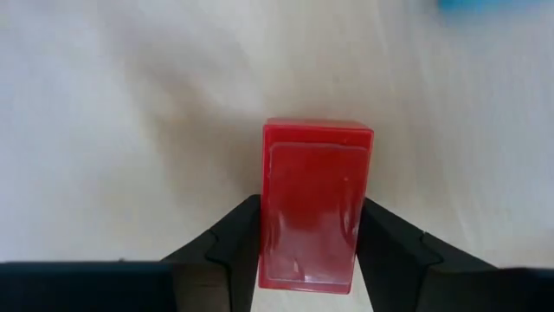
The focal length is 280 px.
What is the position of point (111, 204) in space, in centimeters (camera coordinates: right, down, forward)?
(-7.1, 1.9, 11.8)

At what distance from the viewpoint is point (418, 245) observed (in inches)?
2.61

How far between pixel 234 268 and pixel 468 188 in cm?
9.9

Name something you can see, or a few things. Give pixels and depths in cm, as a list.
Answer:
- red block (316, 204): 9.4 cm

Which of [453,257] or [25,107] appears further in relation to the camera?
[25,107]

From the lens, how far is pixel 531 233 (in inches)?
4.52

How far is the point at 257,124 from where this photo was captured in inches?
4.21

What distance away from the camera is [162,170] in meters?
0.11

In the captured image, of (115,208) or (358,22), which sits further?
(115,208)

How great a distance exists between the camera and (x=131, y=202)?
4.61 inches

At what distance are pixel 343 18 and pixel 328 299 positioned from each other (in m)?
0.12

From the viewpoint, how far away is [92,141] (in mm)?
111

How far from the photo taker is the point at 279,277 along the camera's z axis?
0.328 ft

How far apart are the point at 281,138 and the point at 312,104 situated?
0.94 inches

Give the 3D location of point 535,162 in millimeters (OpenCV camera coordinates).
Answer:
(99, 1, 107)

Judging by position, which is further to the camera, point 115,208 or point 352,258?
point 115,208

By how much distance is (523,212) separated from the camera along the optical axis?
4.43 inches

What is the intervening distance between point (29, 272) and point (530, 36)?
145mm
